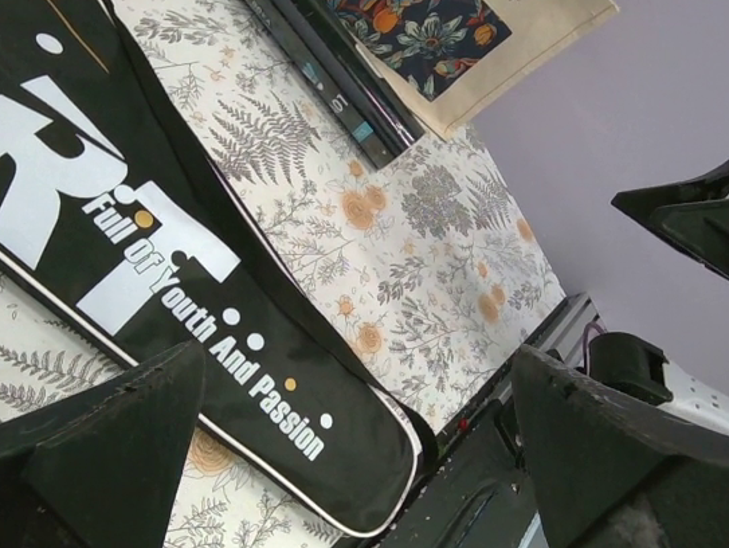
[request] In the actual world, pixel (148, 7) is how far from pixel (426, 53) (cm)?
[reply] 34.1 cm
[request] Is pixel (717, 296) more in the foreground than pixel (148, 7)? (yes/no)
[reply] no
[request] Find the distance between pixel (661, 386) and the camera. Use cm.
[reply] 52.4 cm
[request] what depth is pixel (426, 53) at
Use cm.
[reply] 66.9 cm
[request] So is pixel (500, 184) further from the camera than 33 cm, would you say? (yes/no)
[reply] yes
